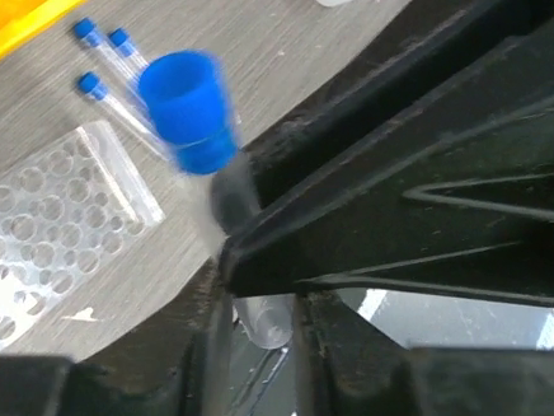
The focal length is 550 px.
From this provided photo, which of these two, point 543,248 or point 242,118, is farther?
point 242,118

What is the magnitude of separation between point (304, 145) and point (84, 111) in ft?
0.937

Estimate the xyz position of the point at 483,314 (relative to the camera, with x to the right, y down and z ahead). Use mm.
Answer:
(265, 137, 709)

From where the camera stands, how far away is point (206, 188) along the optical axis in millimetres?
108

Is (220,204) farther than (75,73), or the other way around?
(75,73)

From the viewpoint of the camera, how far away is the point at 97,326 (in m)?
0.364

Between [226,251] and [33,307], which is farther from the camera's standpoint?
[33,307]

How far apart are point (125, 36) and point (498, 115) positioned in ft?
1.062

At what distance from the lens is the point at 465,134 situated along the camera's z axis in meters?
0.090

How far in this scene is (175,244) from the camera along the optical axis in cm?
40.6

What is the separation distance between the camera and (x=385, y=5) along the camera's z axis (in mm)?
581

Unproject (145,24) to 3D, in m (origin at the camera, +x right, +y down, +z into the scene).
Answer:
(-0.094, -0.130, 0.388)

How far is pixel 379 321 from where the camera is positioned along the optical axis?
1.849ft

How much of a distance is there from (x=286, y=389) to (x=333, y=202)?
40.9 cm

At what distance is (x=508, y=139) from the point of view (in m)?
0.096

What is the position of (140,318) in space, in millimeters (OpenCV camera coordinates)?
(-96, 78, 386)

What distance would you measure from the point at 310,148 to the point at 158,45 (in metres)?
0.318

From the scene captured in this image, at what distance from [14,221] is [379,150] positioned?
0.942ft

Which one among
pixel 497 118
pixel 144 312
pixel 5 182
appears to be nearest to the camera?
pixel 497 118

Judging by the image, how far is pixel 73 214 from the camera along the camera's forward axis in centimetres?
34.7

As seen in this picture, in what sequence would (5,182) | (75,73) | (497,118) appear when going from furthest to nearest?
(75,73)
(5,182)
(497,118)

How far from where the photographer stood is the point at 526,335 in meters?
0.794

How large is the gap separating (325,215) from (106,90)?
0.970ft
